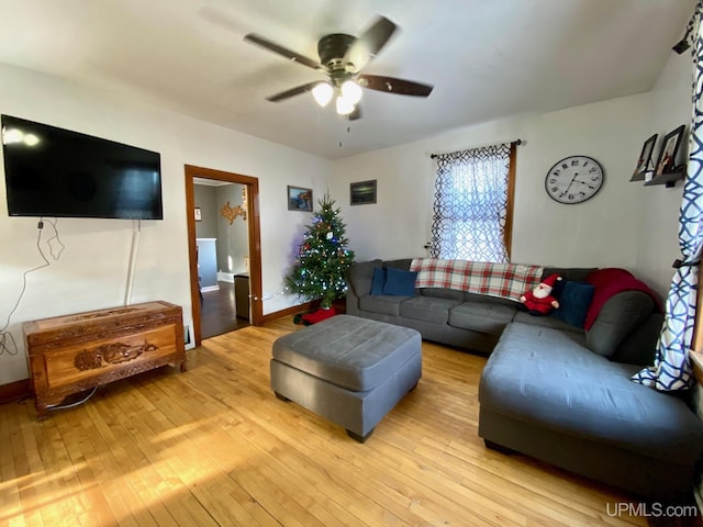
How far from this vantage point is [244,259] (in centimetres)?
655

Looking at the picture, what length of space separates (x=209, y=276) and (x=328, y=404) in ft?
18.0

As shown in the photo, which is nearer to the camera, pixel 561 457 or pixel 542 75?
pixel 561 457

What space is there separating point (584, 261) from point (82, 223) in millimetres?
4883

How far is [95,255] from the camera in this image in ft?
8.12

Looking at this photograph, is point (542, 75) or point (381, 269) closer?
point (542, 75)

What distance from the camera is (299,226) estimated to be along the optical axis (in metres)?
4.43

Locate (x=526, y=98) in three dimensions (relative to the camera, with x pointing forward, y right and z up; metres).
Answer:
(2.68, 1.69, 1.60)

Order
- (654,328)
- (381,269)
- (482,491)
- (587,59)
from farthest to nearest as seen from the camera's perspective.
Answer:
1. (381,269)
2. (587,59)
3. (654,328)
4. (482,491)

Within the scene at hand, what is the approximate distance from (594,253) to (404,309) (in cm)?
208

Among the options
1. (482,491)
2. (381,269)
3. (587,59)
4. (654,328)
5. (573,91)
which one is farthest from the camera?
(381,269)

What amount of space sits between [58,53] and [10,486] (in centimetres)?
268

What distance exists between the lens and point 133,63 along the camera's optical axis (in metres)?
2.05

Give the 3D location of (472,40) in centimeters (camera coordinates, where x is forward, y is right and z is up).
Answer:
(183, 80, 147)

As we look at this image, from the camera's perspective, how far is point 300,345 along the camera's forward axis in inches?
77.9

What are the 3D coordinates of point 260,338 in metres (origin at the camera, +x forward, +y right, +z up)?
(3.39, -1.11, -0.92)

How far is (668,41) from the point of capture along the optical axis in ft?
6.11

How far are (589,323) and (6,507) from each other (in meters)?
3.63

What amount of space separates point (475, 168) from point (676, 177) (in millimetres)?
1980

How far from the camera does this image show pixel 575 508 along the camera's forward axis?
129 cm

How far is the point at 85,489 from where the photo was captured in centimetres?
141

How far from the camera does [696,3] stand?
1530 mm

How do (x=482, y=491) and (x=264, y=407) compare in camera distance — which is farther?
(x=264, y=407)
